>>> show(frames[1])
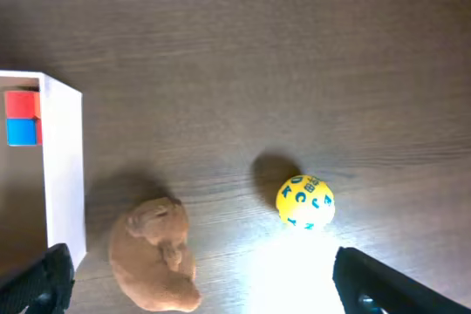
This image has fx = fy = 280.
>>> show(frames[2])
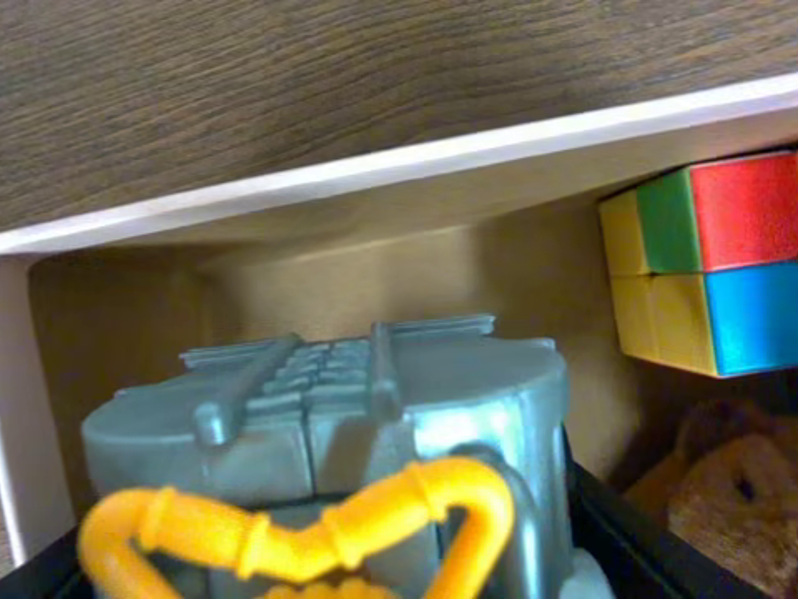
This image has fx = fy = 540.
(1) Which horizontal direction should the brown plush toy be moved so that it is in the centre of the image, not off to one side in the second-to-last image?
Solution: right
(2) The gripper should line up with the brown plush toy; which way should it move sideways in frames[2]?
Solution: right
